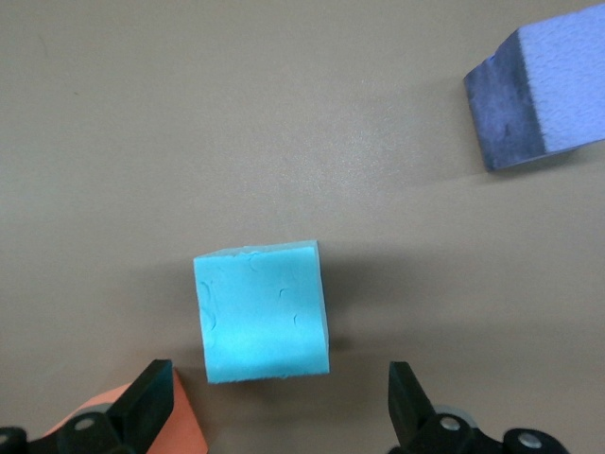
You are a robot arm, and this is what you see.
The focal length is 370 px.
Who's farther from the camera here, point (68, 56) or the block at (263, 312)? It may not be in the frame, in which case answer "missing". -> point (68, 56)
